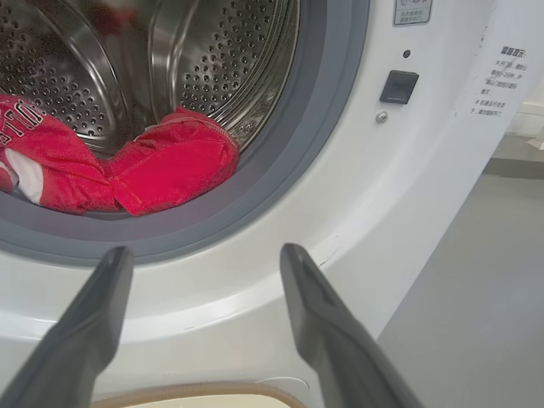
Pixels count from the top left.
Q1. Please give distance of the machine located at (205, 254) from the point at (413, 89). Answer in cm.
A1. Roughly 19.6 cm.

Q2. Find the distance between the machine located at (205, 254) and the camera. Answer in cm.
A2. It's roughly 31.3 cm from the lens.

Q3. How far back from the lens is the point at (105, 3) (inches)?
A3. Roughly 16.4 in.

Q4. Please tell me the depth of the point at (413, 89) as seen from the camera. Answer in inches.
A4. It's roughly 10.5 in from the lens.

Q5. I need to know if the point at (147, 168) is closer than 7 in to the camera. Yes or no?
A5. no

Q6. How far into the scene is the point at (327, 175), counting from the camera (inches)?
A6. Looks like 11.6 in.

